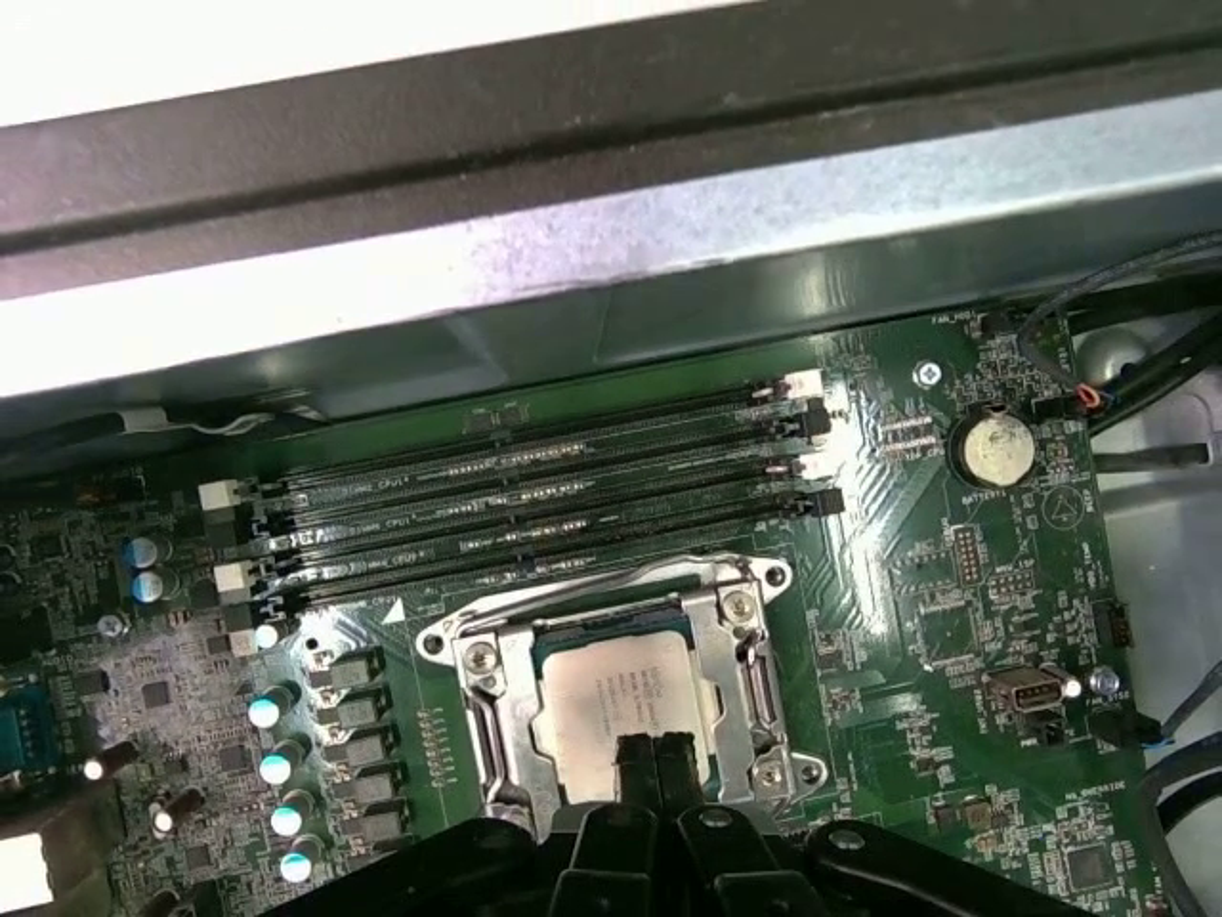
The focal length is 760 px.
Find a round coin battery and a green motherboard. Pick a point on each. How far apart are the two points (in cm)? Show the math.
Round coin battery: at (993, 449), depth ≈ 20.7 cm
Green motherboard: at (917, 575), depth ≈ 21.2 cm
Gap across the image ≈ 4.0 cm
Depth gap = 21.2 - 20.7 = 0.5 cm
Distance = sqrt(gap across the image^2 + depth gap^2) = sqrt(4.0^2 + 0.5^2) = 4.0 cm
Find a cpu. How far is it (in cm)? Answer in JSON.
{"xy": [608, 698], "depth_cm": 20.0}
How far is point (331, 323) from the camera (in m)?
0.055
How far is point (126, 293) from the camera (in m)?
0.054
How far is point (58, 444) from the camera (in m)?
0.150
